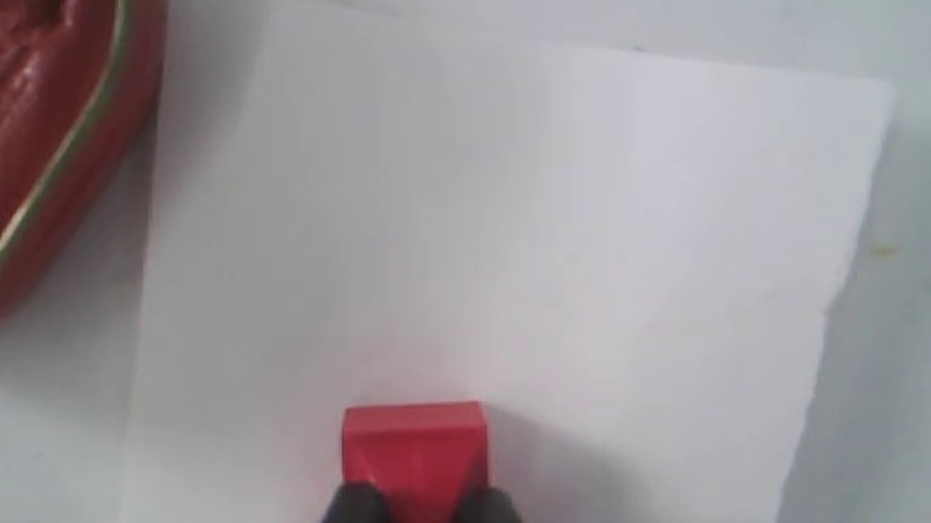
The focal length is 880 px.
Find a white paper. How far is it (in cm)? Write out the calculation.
Pixel: (559, 253)
Endpoints: (136, 361), (800, 433)
Apparent size = √((800 - 136)² + (433 - 361)²) = 668 px
Physical size ≈ 9.8 cm
Distance from the camera = focal length · physical size / apparent size = 880 · 9.8 / 668 = 12.9 cm
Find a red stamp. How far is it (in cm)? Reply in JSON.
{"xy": [412, 445], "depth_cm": 11.9}
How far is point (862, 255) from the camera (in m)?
0.127
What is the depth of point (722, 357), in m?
0.130
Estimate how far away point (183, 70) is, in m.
0.121
